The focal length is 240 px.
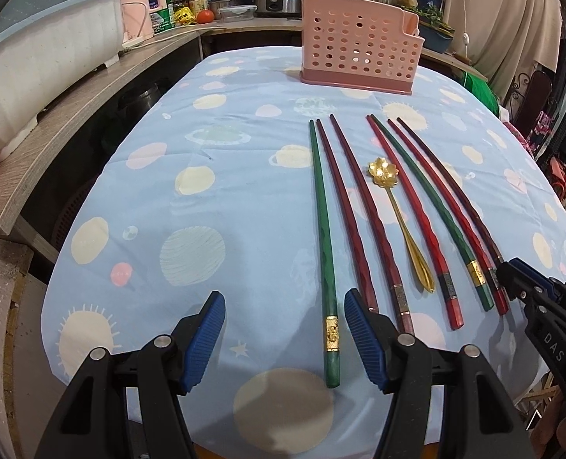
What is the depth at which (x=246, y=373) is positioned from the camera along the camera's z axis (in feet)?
0.362

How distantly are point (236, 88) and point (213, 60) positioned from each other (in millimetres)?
226

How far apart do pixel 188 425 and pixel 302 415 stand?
0.063 meters

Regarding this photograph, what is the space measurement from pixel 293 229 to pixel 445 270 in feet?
0.369

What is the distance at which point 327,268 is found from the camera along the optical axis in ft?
0.471

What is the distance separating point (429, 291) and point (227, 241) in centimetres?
13.7

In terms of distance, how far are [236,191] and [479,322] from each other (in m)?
0.209

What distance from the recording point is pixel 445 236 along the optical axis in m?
0.158

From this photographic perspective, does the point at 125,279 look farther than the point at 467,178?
No

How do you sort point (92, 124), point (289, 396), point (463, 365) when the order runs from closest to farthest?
point (463, 365) → point (289, 396) → point (92, 124)

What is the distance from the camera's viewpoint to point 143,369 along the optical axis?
0.057 metres

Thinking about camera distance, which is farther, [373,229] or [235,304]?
[373,229]

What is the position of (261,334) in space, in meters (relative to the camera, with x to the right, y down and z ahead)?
(-0.012, 0.058, 0.123)

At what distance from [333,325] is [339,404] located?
47mm

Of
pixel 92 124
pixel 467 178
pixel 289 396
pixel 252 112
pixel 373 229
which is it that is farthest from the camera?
pixel 92 124

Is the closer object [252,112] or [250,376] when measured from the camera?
[250,376]

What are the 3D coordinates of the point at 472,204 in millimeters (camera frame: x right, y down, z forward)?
(184, -25, 178)

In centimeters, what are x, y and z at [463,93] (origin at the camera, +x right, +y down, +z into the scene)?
(43.8, -33.2, 38.3)

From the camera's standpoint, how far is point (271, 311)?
13.0 cm

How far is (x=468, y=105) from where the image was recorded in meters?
0.328

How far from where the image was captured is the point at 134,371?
61 mm

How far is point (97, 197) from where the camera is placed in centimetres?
18.4

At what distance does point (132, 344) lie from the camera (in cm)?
11.4
